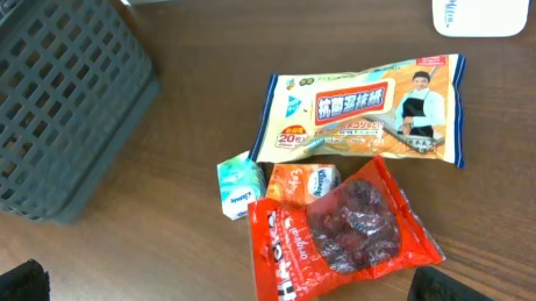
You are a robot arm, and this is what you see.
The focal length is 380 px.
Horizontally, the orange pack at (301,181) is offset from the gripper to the right.
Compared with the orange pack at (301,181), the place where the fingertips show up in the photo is lower.
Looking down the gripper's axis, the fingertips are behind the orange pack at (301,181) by 28.6 cm.
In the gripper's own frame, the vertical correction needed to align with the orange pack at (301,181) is 13.5 cm down.
